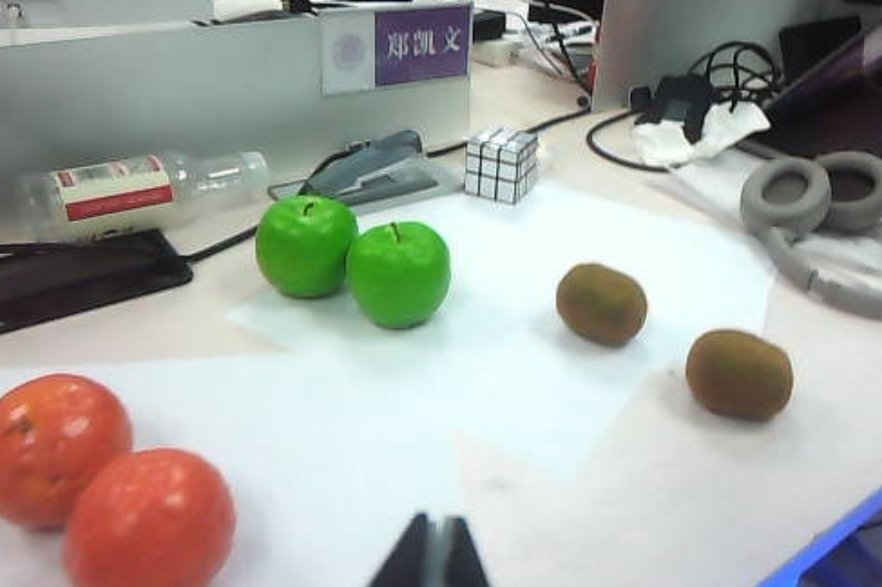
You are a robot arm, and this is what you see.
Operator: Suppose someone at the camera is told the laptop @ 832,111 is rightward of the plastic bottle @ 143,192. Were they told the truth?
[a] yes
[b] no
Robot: a
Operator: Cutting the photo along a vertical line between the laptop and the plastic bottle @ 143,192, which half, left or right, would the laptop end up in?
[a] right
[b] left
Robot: a
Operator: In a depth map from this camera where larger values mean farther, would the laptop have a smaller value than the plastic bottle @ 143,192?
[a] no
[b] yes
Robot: a
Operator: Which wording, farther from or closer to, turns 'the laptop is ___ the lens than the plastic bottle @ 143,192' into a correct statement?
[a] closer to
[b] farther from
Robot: b
